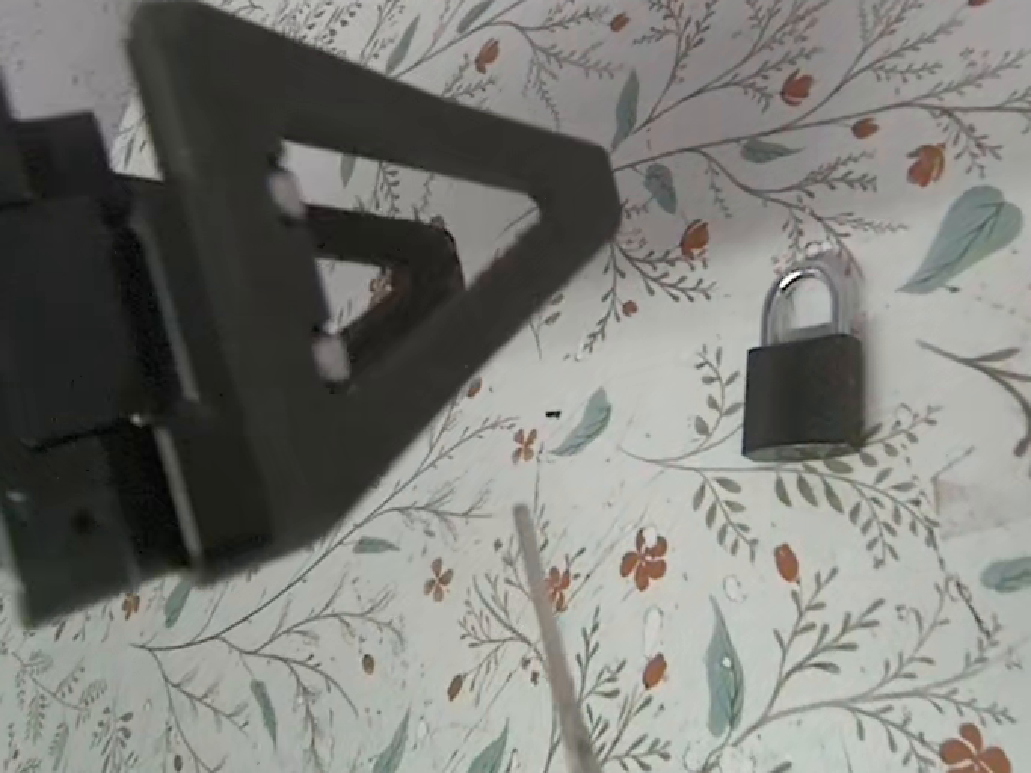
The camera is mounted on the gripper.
What's the minimum gripper opening that fits around the padlock at pixel (803,370)? Reply in plain English.

Around 3.2 centimeters across.

What depth would a depth sensor at the camera report for the padlock at pixel (803,370)? Reply in plain English.

Maybe 26.4 centimeters.

